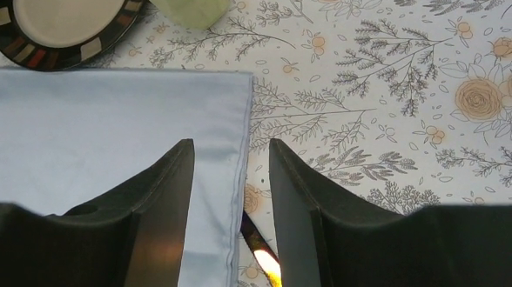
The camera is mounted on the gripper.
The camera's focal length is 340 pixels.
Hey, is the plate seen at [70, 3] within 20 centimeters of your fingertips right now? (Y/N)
N
